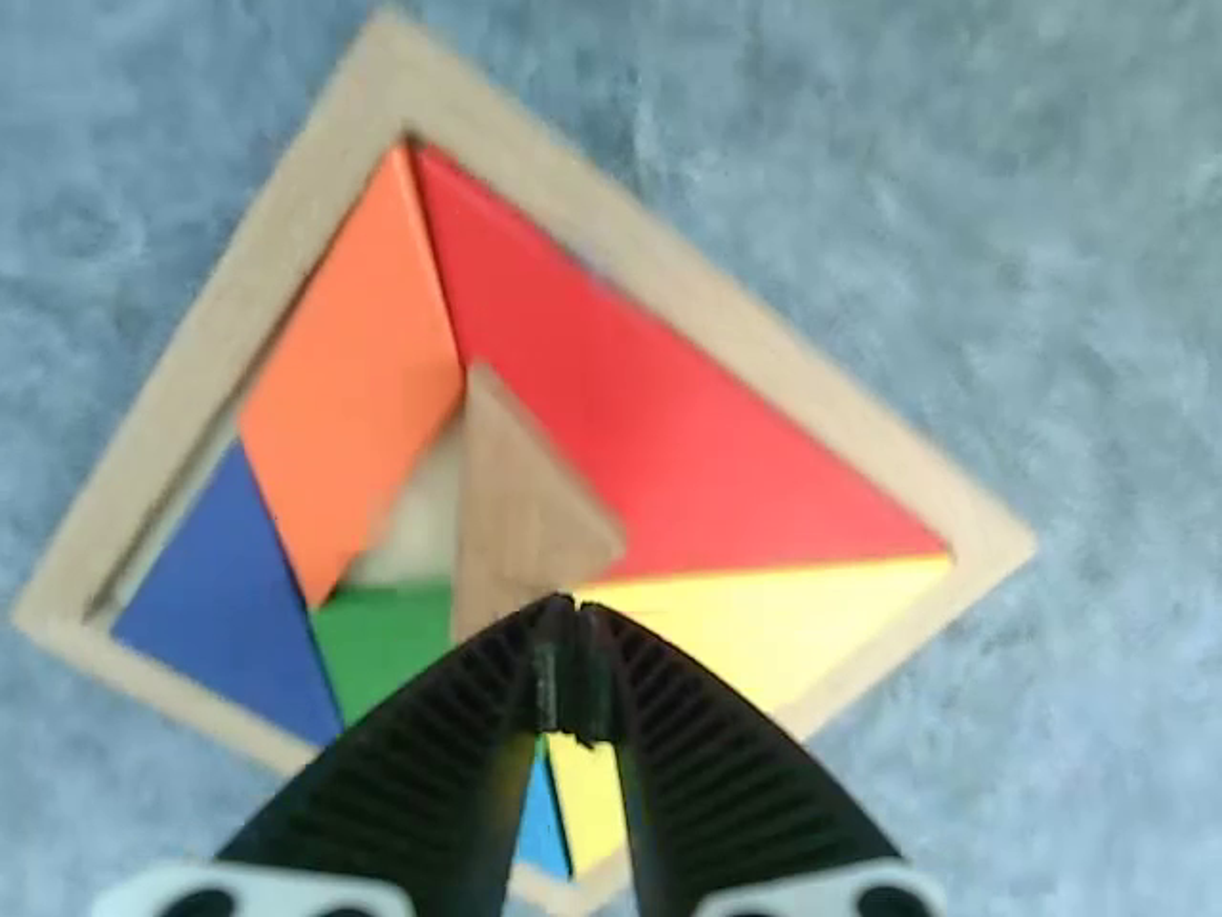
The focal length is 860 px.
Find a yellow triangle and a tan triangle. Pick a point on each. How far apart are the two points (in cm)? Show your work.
Yellow triangle: pixel (770, 629), depth: about 14.1 cm
Tan triangle: pixel (537, 533), depth: about 13.0 cm
Offset in the image plane: about 4.0 cm
Depth offset = 14.1 - 13.0 = 1.1 cm
Total distance = sqrt(offset in the image plane^2 + depth offset^2) = sqrt(4.0^2 + 1.1^2) = 4.1 cm
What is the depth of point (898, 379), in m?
0.131
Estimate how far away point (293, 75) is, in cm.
11.4
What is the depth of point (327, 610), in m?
0.141
